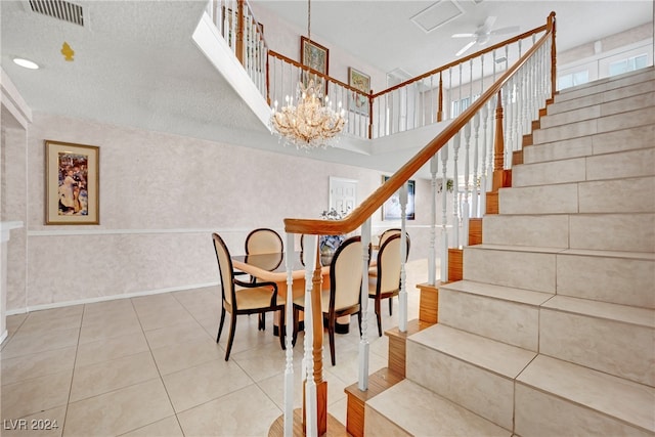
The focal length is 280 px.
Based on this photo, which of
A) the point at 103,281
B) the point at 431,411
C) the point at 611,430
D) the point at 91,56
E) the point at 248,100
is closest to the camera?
the point at 611,430

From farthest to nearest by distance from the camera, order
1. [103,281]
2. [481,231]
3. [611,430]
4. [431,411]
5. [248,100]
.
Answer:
[103,281] > [248,100] > [481,231] > [431,411] > [611,430]

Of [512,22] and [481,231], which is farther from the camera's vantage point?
[512,22]

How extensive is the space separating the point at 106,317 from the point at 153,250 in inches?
45.9

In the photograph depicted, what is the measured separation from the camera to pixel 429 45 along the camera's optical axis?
19.6 ft

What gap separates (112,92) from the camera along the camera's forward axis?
9.32ft

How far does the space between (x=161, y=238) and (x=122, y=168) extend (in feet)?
3.64

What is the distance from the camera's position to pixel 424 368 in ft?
4.04

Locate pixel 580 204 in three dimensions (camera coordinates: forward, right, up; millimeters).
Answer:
(1644, 1496, 85)

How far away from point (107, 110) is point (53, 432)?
3246 mm

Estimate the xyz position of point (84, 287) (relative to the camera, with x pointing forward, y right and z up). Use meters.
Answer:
(3.62, -3.17, -0.89)

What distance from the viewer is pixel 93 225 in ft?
12.2

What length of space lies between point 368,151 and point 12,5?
464 cm

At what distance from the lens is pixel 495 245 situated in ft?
5.72

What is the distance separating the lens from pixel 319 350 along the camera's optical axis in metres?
1.17

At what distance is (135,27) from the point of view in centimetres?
185

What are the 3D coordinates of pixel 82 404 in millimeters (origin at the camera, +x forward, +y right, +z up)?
(1710, -1506, -1144)

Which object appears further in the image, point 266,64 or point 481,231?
point 266,64

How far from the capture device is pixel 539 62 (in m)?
3.01

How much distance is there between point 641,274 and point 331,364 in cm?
188

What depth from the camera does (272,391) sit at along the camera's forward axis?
72.9 inches

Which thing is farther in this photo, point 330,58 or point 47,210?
point 330,58

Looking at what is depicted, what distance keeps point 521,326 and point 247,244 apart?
3148 millimetres
